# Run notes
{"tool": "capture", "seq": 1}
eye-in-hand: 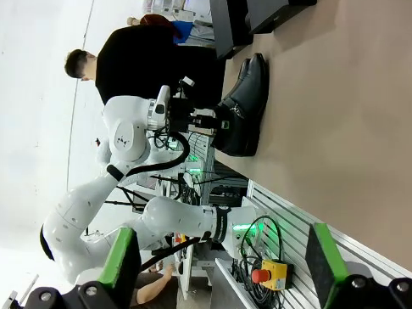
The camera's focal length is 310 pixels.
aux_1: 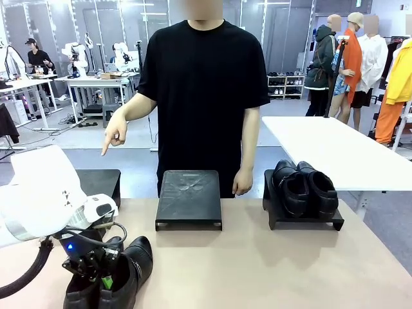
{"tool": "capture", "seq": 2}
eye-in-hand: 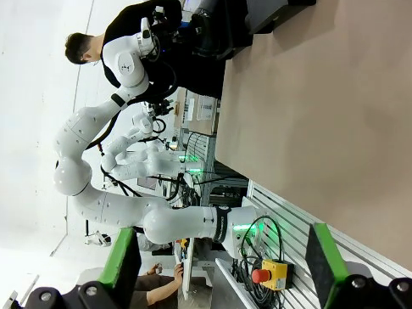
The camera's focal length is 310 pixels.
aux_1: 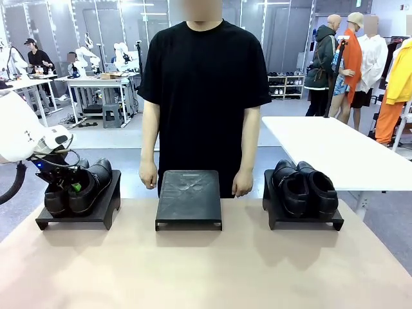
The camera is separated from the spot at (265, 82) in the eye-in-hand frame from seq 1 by 73.5 centimetres.
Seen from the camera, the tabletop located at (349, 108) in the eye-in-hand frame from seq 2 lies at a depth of 41.4 centimetres.
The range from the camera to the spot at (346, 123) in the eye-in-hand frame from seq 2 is 41.9 centimetres.
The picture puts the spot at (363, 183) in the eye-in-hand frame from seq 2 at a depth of 36.5 centimetres.
